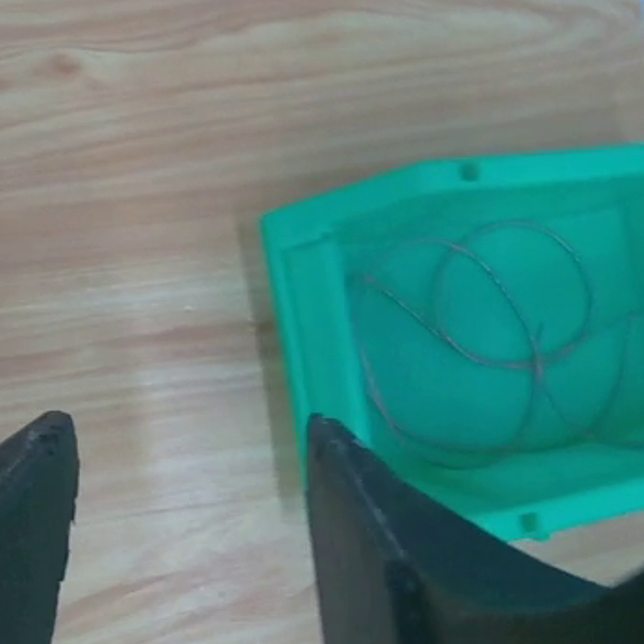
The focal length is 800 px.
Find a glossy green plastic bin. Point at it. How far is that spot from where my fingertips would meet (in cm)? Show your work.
Where the fingertips would meet: at (186, 434), depth: about 14.9 cm
Glossy green plastic bin: at (637, 241), depth: about 33.9 cm
Ahead = object depth - fingertip depth = 33.9 - 14.9 = 19.0 cm
Right of the fingertips: about 18.6 cm
Down from the fingertips: about -5.9 cm
Total distance = sqrt(ahead^2 + right^2 + down^2) = sqrt(19.0^2 + 18.6^2 + (-5.9)^2) = 27.2 cm
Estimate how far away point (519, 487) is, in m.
0.282
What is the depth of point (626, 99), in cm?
35.4
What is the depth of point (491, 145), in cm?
34.0
